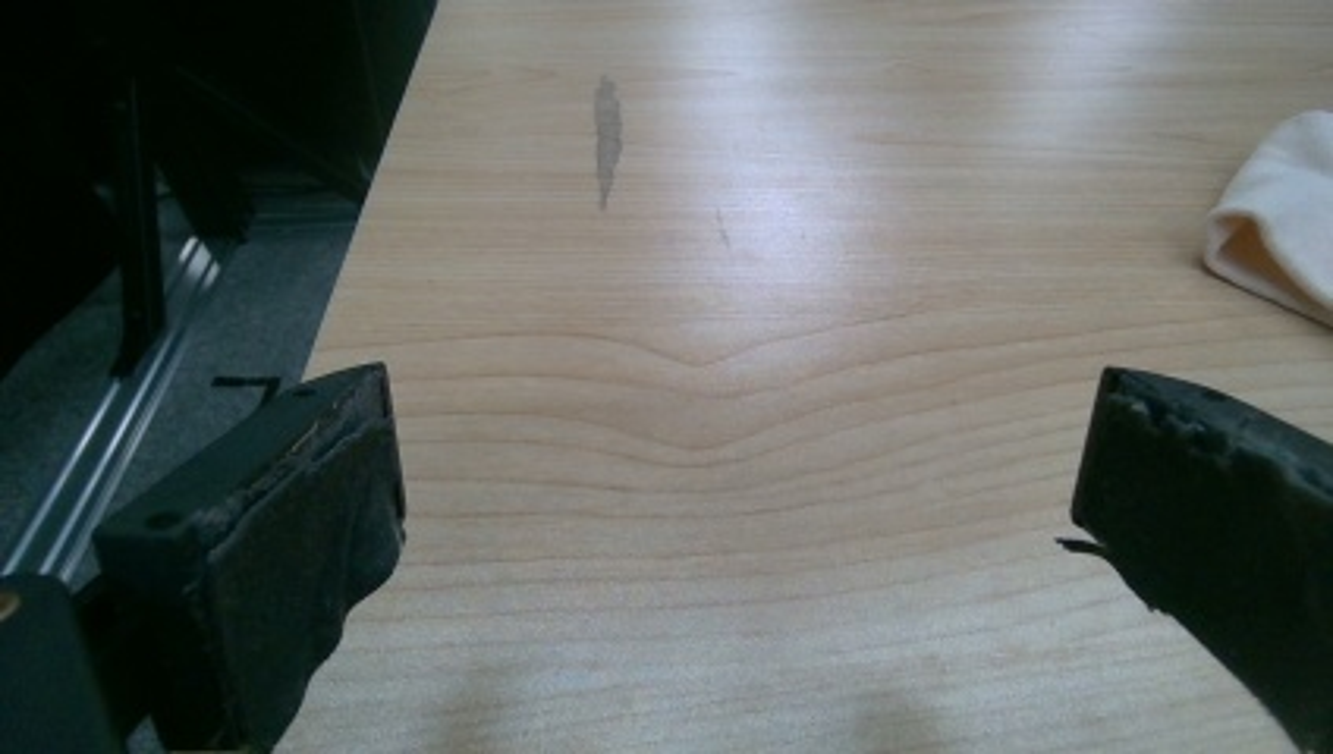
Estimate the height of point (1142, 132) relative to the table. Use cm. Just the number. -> 0.0
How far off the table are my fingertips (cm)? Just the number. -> 3.5
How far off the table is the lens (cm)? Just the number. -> 11.9
